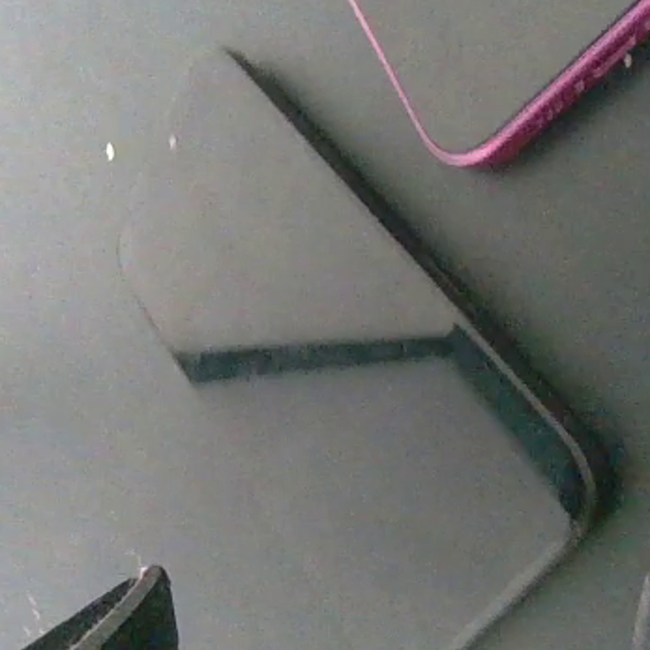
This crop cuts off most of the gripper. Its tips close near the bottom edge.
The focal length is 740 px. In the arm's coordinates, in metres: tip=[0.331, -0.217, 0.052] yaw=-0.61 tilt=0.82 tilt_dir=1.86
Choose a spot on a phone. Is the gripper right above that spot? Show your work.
Phone: pixel (413, 467)
Spot straight below the gripper: (564, 562)
Gap right in the picture ≈ -0.034 m
Gap up in the picture ≈ 0.014 m
Picture right, in the arm's axes = (cos(yaw), sin(yaw)) = (cos(-0.61), sin(-0.61)) = (0.820, -0.573)
Picture up, in the arm's axes = (-sin(yaw), cos(yaw)) = (0.573, 0.820)
Move = gap right · picture right + gap up · picture up = -0.034 · (0.820, -0.573) + 0.014 · (0.573, 0.820) = (-0.020, 0.031) m
Goal = tip + move = (0.331, -0.217) + (-0.020, 0.031) = (0.311, -0.186) m
Length of the move = √((-0.020)² + 0.031²) = 0.037 m
Lined up (within 0.02 m)? 0.037 ≥ 0.02, so no
